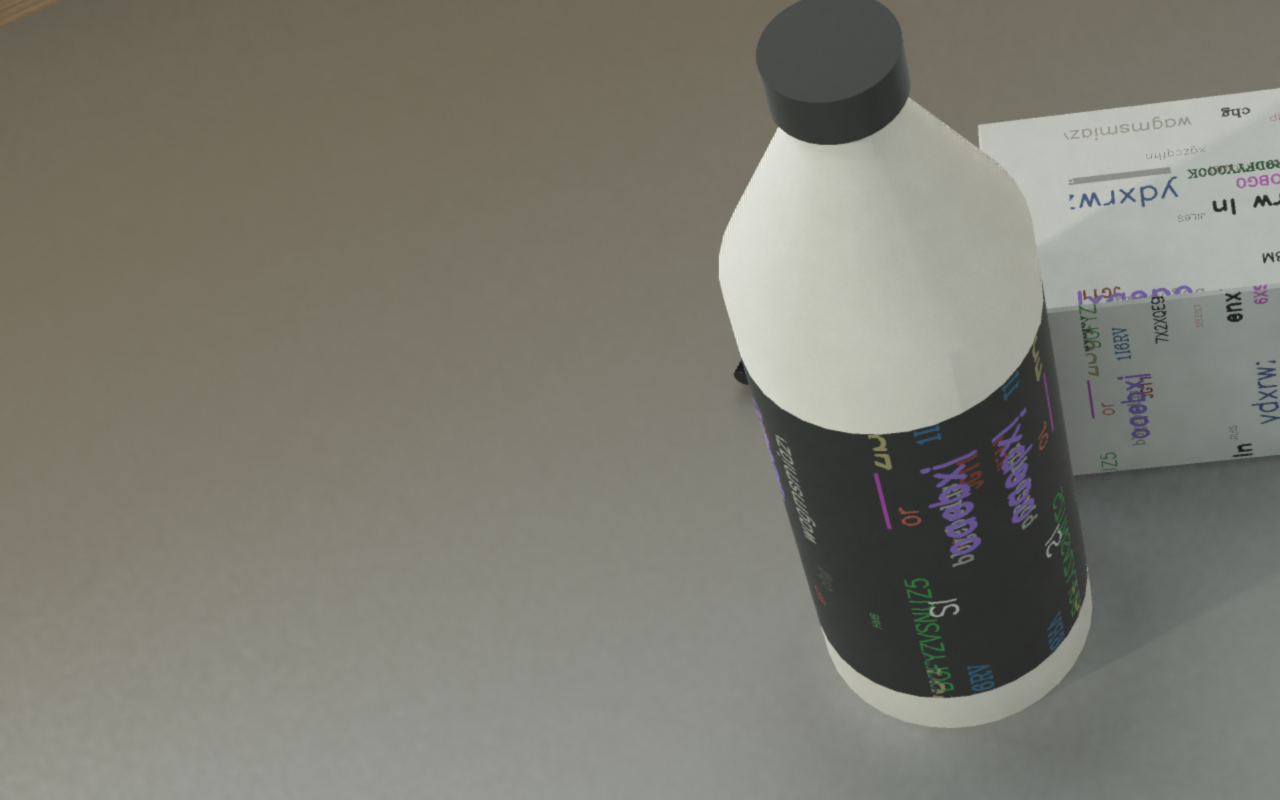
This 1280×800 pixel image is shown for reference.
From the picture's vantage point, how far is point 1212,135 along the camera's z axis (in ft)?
2.478

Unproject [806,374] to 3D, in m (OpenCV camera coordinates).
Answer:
(0.036, -0.005, 0.641)

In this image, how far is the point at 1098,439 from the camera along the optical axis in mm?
776

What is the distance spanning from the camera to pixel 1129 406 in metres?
0.764

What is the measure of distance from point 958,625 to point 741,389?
137 mm

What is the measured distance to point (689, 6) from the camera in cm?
92.2

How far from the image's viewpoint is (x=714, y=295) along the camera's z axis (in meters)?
0.852

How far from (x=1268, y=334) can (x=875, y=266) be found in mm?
158

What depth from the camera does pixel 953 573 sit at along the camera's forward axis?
2.286ft

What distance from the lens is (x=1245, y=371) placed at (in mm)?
752

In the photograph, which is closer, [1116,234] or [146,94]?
[1116,234]

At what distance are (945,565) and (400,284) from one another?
24.4cm

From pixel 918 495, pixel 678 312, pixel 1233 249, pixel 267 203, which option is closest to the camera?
pixel 918 495

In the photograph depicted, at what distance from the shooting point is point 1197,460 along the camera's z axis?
78.3 cm

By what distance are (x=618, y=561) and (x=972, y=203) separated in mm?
207

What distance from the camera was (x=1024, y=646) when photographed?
28.79 inches

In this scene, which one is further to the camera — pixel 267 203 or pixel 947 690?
pixel 267 203

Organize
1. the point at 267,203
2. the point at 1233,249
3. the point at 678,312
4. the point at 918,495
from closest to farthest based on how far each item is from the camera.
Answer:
the point at 918,495
the point at 1233,249
the point at 678,312
the point at 267,203

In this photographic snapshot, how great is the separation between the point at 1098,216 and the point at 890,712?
0.445ft

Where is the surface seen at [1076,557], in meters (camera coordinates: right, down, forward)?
(0.107, 0.039, 0.734)

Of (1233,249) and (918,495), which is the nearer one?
(918,495)

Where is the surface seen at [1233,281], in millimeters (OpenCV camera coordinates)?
(145, -29, 727)

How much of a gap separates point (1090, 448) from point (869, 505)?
123mm
